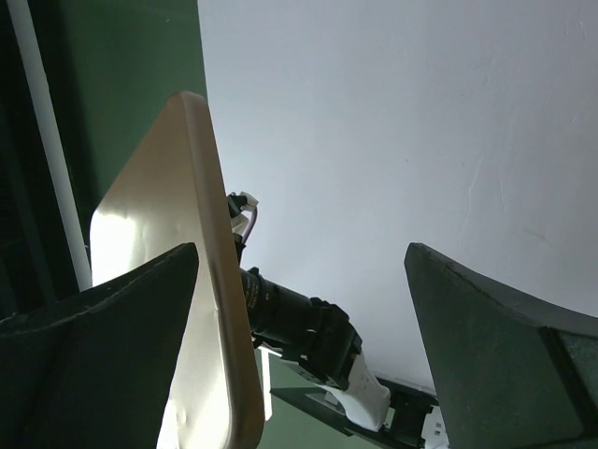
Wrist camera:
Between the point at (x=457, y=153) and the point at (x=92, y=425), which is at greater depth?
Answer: the point at (x=457, y=153)
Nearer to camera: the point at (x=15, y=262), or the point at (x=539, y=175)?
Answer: the point at (x=539, y=175)
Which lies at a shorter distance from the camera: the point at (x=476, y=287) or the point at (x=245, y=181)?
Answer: the point at (x=476, y=287)
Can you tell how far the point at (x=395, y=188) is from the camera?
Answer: about 70.6 cm
